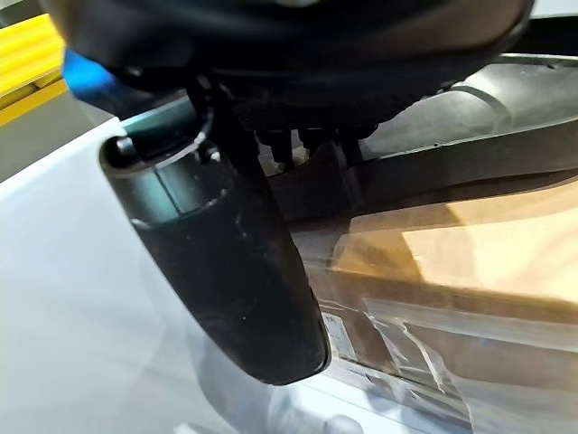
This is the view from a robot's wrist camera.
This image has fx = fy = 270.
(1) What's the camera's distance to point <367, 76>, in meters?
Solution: Roughly 0.052 meters.
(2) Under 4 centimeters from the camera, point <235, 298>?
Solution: No
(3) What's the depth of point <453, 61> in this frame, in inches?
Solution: Its depth is about 1.9 inches.
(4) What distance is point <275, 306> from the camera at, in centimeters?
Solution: The depth is 6.8 centimeters.
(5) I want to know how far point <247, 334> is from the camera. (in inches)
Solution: It's roughly 2.8 inches from the lens.
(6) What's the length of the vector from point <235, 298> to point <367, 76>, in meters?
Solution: About 0.055 meters, straight-line.
